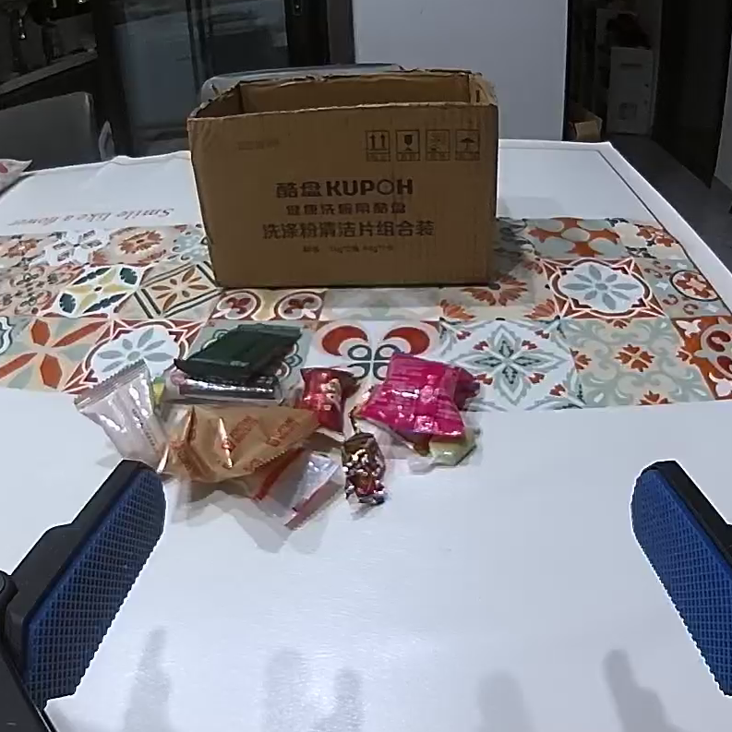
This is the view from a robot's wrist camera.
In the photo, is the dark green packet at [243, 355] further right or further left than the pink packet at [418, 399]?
Left.
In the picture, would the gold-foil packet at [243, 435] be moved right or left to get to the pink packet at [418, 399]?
Right.
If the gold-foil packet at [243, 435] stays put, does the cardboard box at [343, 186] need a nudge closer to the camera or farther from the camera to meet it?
Closer.
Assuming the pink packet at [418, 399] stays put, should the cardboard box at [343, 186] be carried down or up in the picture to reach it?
Down.
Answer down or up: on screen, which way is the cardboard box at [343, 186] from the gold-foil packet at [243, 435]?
Up.
